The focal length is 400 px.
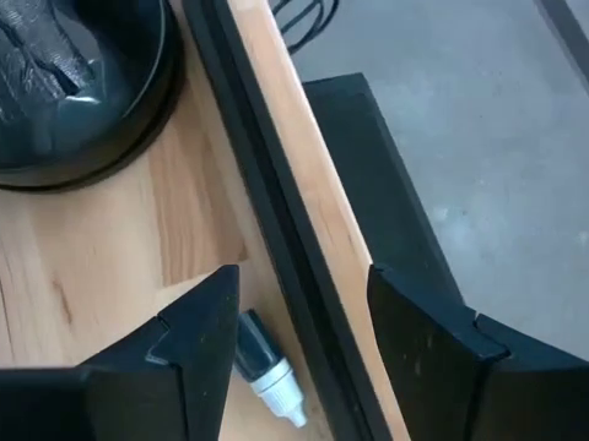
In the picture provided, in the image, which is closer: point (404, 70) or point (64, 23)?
point (64, 23)

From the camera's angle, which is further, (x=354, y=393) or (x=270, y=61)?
(x=270, y=61)

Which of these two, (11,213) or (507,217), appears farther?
(507,217)

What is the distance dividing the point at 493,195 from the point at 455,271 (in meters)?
0.258

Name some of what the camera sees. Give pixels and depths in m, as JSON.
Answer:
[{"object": "bottle", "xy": [265, 366], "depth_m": 0.156}]

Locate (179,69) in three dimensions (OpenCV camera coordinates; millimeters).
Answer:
(-56, -73, 190)

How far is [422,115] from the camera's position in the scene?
1.208m

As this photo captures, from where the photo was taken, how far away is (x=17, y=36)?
162 millimetres

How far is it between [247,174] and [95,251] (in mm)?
77

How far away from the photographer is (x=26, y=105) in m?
0.156

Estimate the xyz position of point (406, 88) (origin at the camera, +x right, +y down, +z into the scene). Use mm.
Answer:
(338, -399, 1223)

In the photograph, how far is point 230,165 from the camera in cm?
18.9

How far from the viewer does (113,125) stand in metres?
0.160

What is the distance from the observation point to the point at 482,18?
130.9 centimetres

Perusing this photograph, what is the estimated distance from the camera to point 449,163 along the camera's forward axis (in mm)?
1182

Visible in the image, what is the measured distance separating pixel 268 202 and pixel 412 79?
120.5 cm

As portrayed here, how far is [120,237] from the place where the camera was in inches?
6.98

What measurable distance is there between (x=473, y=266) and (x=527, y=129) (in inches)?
18.45
